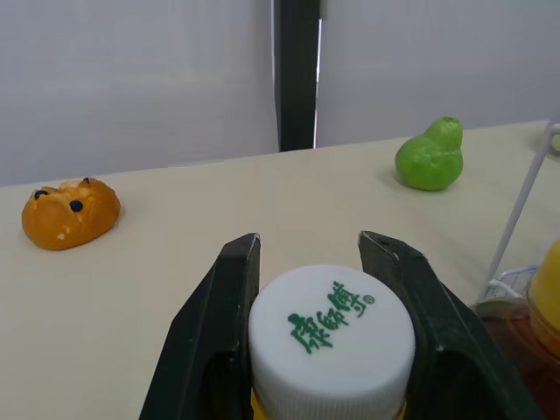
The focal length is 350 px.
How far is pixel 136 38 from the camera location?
530 millimetres

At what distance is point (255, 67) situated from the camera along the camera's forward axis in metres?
0.612

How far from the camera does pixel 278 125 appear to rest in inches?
26.32

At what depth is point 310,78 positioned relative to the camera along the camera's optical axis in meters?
0.623

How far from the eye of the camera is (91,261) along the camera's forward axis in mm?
309

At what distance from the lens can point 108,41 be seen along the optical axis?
51.9 cm

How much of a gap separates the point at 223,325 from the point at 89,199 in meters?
0.321

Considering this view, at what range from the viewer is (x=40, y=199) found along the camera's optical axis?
1.040 feet

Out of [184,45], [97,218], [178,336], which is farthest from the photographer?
[184,45]

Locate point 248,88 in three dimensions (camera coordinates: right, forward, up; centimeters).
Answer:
(-6.0, 62.6, 22.1)

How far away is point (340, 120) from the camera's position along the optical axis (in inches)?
27.56

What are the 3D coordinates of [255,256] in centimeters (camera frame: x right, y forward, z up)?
(-0.6, 8.5, -1.2)

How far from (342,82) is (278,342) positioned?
0.667m

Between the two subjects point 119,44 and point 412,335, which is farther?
point 119,44

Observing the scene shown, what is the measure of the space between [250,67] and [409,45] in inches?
12.16

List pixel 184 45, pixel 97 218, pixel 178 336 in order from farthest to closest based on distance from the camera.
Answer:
1. pixel 184 45
2. pixel 97 218
3. pixel 178 336

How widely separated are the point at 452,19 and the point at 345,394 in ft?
2.557

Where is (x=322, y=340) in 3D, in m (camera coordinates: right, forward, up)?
(0.007, 0.061, -0.023)

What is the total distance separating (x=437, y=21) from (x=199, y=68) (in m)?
0.454

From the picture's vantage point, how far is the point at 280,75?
0.610 m

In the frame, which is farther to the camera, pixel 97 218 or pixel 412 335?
pixel 97 218

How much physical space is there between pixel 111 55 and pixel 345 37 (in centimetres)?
39.6

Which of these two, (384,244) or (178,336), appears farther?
(384,244)
